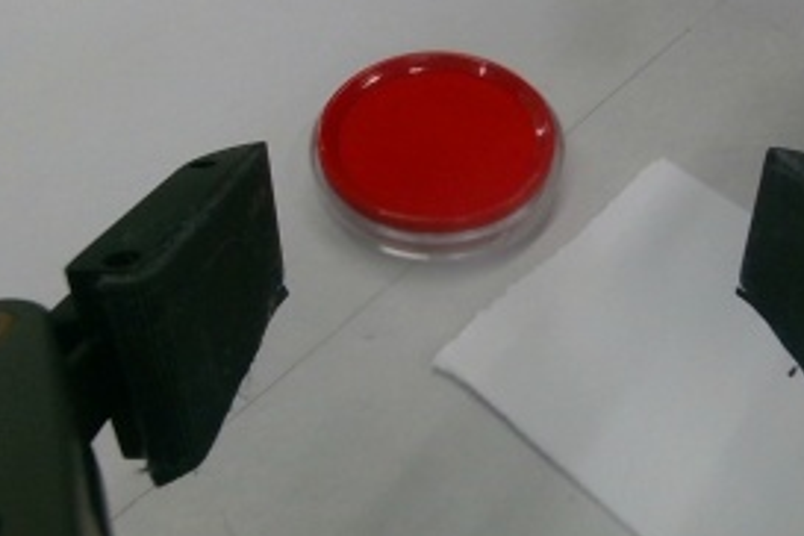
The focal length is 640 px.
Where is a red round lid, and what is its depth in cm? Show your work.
Location: (437, 134)
Endpoints: (316, 144), (558, 144)
Size in pixels = 558 - 316 = 242 px
True size: about 7.5 cm
Distance from the camera = focal length * true size / size in pixels = 640 * 7.5 / 242 = 19.8 cm
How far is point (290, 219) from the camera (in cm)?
20.1
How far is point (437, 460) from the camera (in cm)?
16.0
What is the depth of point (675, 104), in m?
0.236
